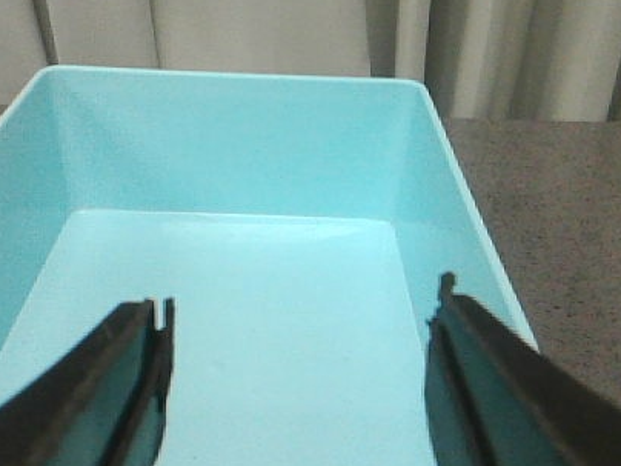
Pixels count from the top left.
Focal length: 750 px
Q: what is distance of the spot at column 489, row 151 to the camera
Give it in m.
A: 0.614
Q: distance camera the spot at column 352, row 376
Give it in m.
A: 0.388
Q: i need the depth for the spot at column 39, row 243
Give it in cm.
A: 44.3
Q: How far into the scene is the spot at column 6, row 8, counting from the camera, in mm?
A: 591
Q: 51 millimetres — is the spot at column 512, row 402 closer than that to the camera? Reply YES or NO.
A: NO
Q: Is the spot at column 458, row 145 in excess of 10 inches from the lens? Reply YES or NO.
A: YES
